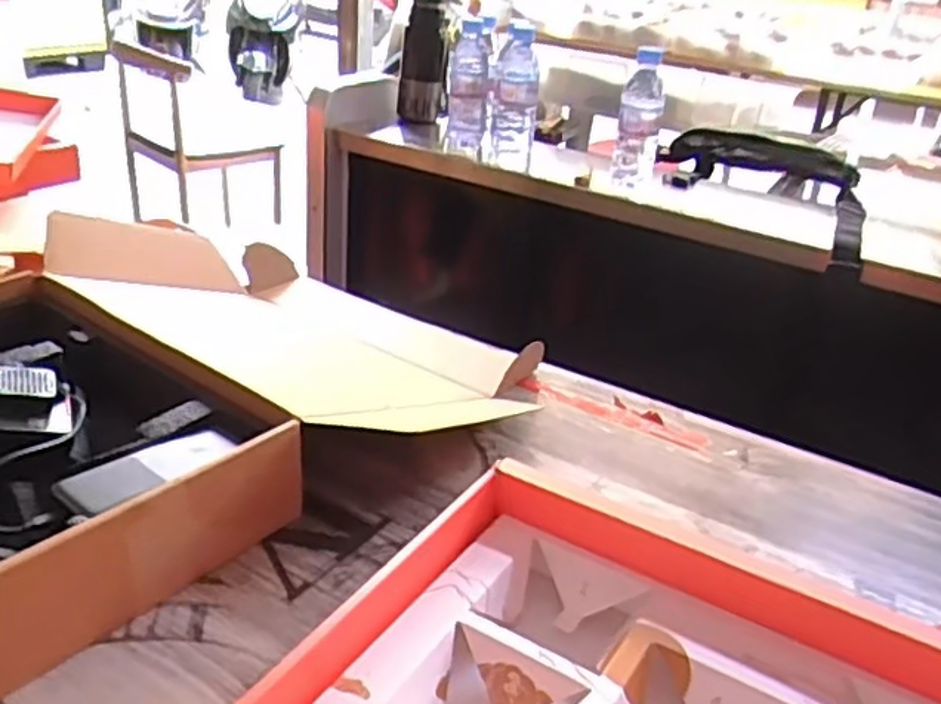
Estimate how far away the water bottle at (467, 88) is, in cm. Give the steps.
Edge pixels: (472, 17), (464, 153)
True size ≈ 21.0 cm
Size in the image = √((472 − 464)² + (153 − 17)²) = 136 px
Focal length ≈ 840 px
Depth = focal length × true size ÷ size in the image = 840 × 21.0 ÷ 136 = 129.7 cm
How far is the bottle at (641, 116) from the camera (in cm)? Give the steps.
Edge pixels: (650, 46), (631, 186)
True size ≈ 18.9 cm
Size in the image = √((650 − 631)² + (186 − 46)²) = 141 px
Depth = focal length × true size ÷ size in the image = 840 × 18.9 ÷ 141 = 112.6 cm
